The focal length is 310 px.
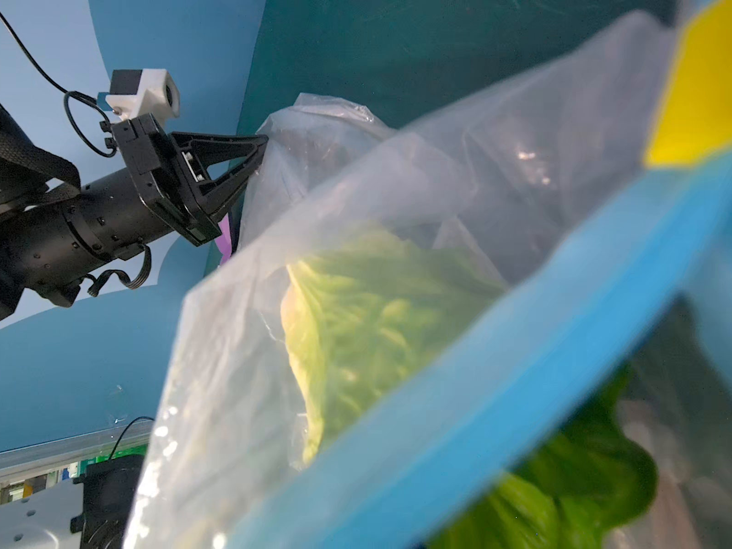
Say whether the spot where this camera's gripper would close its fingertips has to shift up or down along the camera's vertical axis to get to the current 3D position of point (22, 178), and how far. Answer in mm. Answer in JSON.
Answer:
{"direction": "up", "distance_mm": 102}

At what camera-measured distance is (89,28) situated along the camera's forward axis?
33.4cm

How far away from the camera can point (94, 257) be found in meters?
0.203

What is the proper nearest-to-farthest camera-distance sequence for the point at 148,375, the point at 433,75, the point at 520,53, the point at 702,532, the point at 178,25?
the point at 702,532 → the point at 520,53 → the point at 433,75 → the point at 178,25 → the point at 148,375

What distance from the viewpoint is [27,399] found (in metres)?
0.492

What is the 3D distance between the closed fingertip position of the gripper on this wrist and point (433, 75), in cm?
19.8

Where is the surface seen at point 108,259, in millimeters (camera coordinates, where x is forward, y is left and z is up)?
(210, 191, 10)

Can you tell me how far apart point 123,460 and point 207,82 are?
1.581 ft

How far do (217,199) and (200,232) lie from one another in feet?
0.102

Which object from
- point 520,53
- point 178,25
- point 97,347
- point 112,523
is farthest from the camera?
point 97,347

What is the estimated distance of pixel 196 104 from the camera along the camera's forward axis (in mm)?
438

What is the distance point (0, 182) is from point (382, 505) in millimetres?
266

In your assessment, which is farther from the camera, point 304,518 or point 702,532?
point 702,532

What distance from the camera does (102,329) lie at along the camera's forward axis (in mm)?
510

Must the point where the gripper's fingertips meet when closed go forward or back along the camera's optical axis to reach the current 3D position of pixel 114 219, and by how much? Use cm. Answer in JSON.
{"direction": "forward", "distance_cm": 9.9}

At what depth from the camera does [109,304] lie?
0.496 metres

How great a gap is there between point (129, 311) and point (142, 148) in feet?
1.512

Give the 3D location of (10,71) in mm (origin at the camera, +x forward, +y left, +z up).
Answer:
(316, 425, 225)

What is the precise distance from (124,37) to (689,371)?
22.86 inches

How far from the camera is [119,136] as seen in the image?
0.185 m

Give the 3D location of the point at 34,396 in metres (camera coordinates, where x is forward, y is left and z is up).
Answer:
(0.497, 0.583, -0.200)

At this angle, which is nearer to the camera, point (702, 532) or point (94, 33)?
point (702, 532)

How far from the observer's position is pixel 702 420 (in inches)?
4.62

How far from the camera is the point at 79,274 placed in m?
0.207

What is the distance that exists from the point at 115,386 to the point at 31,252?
1.748 feet

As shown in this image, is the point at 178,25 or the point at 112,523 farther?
the point at 178,25

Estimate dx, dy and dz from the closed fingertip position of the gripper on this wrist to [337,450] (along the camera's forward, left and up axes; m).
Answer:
(-0.012, 0.004, 0.002)
